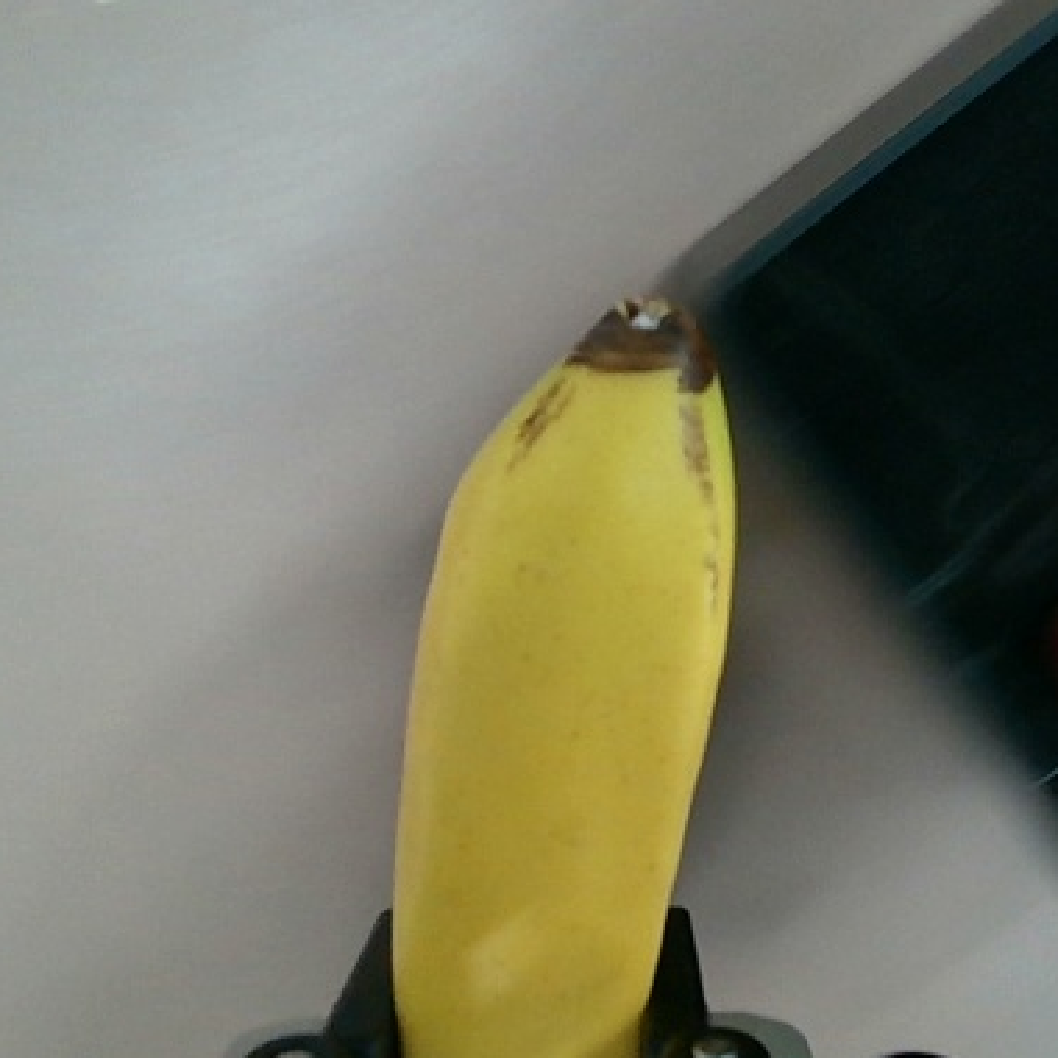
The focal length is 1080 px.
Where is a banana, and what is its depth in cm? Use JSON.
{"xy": [577, 599], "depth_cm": 12.3}
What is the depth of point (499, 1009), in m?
0.132
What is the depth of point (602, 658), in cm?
12.4
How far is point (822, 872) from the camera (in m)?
0.375
